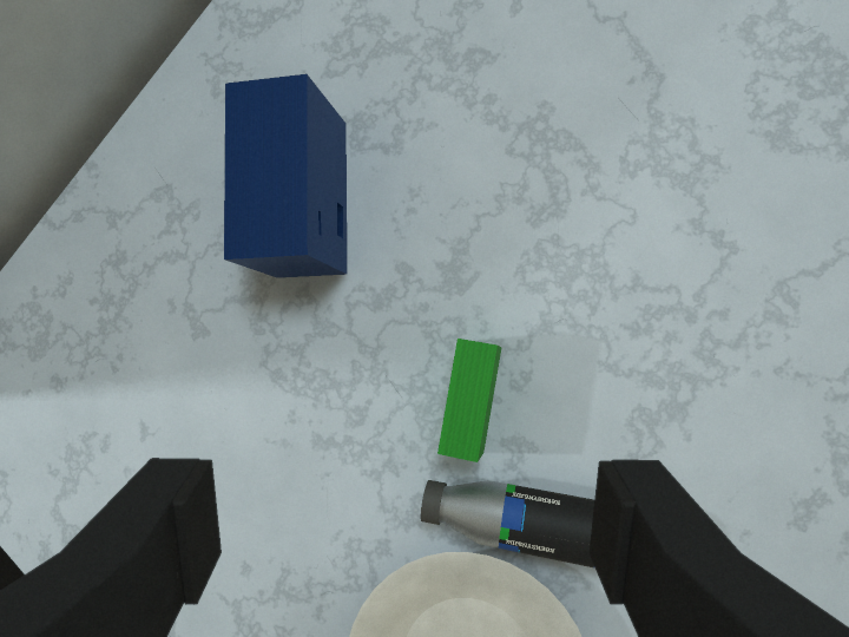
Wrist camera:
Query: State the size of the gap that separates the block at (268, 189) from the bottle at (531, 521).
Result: 0.174 m
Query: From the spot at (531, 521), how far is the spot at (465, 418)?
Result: 0.082 m
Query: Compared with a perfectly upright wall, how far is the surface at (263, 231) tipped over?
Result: 90°
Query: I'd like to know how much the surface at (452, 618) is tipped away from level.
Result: 0°
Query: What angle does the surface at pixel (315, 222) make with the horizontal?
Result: 89°
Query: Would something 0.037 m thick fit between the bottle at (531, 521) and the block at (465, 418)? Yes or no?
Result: no
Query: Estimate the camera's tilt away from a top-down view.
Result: 12°
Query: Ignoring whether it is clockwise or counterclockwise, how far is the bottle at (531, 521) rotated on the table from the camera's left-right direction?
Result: 8°
